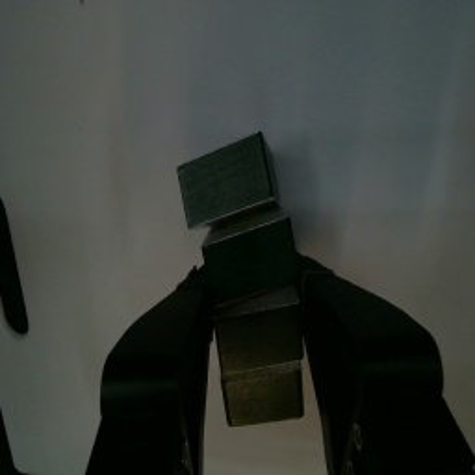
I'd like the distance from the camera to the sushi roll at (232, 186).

That's 11.1 cm.

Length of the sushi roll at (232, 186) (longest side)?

Looks like 3.5 cm.

